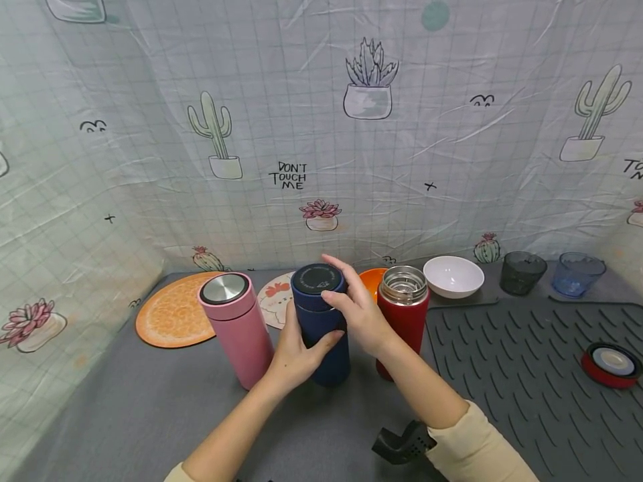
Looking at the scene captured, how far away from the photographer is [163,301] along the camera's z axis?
2.239 ft

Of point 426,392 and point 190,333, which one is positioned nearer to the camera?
point 426,392

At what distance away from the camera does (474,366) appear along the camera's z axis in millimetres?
481

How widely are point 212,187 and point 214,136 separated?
0.363 feet

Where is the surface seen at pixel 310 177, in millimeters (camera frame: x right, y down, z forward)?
(-21, -133, 596)

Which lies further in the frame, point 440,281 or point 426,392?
point 440,281

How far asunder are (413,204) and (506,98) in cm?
24.3

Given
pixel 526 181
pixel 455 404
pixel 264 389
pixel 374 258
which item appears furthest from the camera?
pixel 374 258

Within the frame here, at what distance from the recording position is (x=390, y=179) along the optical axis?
23.01 inches

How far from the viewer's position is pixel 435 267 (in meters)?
0.62

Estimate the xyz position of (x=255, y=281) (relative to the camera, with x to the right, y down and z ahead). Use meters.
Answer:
(-0.159, 0.108, 0.774)

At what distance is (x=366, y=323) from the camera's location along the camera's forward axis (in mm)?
330

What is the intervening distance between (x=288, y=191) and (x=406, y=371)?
41.6 centimetres

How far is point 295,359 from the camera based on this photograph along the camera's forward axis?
384mm

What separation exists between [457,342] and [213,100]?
1.961ft

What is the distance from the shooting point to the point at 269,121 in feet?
1.76

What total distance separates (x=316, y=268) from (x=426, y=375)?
0.18m

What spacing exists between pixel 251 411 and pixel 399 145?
490 mm

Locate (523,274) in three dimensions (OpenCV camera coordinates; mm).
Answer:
(385, 71, 579)

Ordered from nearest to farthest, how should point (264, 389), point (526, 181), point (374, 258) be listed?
1. point (264, 389)
2. point (526, 181)
3. point (374, 258)

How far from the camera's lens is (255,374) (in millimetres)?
466

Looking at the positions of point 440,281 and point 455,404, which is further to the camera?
point 440,281

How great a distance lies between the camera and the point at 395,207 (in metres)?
0.62
